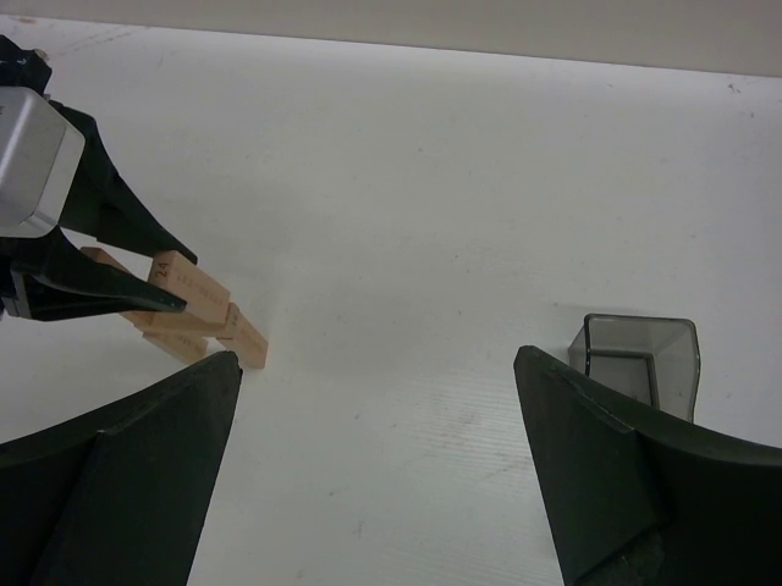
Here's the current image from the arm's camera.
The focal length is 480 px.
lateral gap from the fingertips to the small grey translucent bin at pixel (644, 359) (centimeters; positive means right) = 22.0
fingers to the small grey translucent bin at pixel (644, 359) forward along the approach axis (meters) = 0.139
